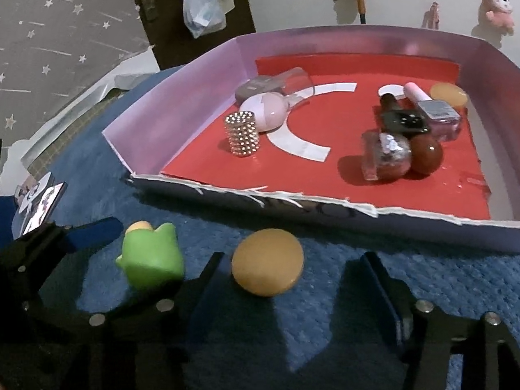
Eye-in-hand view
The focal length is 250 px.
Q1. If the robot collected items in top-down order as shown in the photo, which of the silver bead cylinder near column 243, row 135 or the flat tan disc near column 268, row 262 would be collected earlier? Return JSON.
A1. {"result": "the silver bead cylinder"}

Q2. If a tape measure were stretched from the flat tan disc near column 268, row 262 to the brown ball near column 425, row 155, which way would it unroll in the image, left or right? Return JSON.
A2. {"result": "right"}

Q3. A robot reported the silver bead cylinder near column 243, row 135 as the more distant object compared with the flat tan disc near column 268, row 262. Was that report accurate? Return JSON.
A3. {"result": "yes"}

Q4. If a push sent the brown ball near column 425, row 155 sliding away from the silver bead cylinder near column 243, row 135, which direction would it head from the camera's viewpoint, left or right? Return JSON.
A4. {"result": "right"}

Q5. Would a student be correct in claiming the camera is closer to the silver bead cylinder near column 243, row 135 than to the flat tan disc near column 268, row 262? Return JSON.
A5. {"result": "no"}

